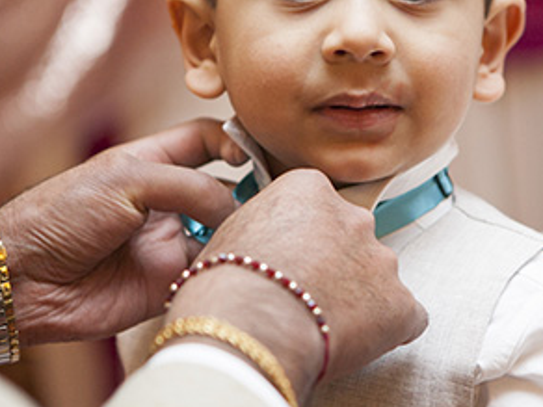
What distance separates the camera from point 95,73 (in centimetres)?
277

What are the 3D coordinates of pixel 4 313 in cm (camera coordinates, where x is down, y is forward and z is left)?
(11, 97, 27)

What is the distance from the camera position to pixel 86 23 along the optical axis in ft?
8.88

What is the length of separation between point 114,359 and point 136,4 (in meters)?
1.27

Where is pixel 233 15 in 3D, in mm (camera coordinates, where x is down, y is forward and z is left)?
(-190, 906, 38)

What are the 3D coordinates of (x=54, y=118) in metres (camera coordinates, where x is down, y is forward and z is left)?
(-0.26, 2.77, 0.65)

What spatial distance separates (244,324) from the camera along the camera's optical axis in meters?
0.60

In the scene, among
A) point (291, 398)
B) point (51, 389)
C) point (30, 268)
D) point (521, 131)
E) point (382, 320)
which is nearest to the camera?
point (291, 398)

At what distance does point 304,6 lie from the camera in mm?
855

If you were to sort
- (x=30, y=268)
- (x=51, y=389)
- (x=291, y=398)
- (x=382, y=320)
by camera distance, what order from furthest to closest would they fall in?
1. (x=51, y=389)
2. (x=30, y=268)
3. (x=382, y=320)
4. (x=291, y=398)

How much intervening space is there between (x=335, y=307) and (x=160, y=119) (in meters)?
2.58

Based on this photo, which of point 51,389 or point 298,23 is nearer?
point 298,23

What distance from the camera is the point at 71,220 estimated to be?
38.0 inches

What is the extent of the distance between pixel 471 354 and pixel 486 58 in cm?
38

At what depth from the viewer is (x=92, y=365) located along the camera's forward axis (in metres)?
3.30

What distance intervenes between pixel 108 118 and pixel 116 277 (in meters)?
2.16

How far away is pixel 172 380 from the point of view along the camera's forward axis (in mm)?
554

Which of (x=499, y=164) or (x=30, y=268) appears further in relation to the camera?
(x=499, y=164)

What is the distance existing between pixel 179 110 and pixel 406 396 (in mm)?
2463

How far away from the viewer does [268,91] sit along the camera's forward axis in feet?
2.84

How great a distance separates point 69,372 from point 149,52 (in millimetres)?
1180

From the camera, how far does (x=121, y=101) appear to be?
304 cm

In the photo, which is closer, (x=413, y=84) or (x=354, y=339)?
(x=354, y=339)
